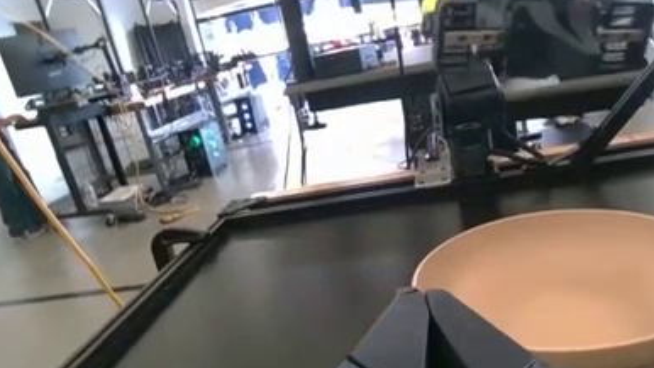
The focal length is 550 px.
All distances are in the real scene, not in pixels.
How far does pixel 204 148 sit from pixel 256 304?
500.0cm

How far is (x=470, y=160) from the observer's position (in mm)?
745

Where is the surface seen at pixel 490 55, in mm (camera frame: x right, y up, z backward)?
(135, 105, -447)

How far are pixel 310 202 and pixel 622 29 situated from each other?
1.644ft

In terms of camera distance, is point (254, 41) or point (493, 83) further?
point (254, 41)

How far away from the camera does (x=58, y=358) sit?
8.893ft

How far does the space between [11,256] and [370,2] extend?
4.520m

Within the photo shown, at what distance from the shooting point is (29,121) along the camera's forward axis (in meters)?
4.899

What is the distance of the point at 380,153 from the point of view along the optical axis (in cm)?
125.1

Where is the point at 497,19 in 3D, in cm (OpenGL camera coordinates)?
(14.3, 13.7, -45.7)

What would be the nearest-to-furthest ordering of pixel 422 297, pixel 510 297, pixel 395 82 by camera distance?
pixel 422 297 → pixel 510 297 → pixel 395 82

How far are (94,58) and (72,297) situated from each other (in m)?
2.583

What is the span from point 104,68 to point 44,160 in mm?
1037

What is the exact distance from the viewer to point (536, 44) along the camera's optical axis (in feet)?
1.391

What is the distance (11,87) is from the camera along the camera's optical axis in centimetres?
498.5

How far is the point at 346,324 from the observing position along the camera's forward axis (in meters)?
0.491

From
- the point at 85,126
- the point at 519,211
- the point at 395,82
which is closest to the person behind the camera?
the point at 519,211

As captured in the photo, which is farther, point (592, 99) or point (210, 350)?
point (592, 99)

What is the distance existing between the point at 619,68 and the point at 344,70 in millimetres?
863

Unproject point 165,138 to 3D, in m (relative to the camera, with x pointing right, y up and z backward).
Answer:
(-1.528, 0.427, -5.436)

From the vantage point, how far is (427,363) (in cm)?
7.7

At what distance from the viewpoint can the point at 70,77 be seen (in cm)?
507.6

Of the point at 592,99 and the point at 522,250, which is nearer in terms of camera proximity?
the point at 522,250
